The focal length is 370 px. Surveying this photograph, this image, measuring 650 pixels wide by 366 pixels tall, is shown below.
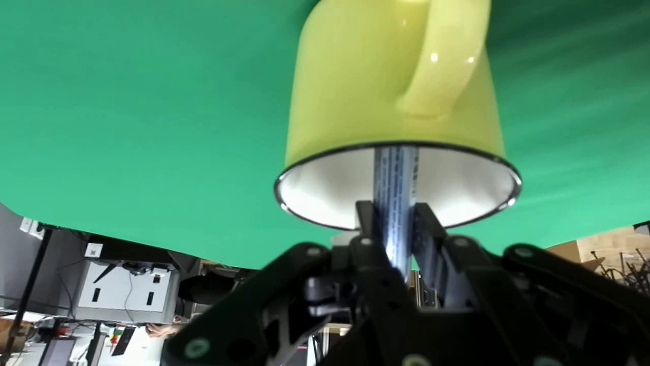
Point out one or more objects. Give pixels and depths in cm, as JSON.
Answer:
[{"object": "cup", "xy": [351, 86], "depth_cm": 12.2}]

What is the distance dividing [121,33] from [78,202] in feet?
1.018

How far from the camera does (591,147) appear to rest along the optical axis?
0.264 metres

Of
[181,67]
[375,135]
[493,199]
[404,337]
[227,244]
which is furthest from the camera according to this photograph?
[227,244]

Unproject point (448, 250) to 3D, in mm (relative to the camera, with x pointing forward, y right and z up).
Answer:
(124, 40, -22)

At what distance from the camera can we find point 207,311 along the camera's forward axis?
9.4 centimetres

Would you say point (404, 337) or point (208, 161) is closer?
point (404, 337)

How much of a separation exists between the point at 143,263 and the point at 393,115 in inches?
92.59

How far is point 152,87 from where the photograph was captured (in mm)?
227

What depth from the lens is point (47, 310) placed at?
223.0 centimetres

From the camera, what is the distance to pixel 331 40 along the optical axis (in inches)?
5.35

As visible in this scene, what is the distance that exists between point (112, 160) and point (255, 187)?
0.124 meters

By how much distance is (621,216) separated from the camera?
39.0cm

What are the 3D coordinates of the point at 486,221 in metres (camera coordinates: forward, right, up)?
(0.415, 0.177, -0.041)

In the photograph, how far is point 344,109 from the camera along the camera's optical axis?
119 mm

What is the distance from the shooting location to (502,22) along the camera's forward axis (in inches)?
6.67

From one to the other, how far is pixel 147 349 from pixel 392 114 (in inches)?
141.82

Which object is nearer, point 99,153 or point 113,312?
point 99,153
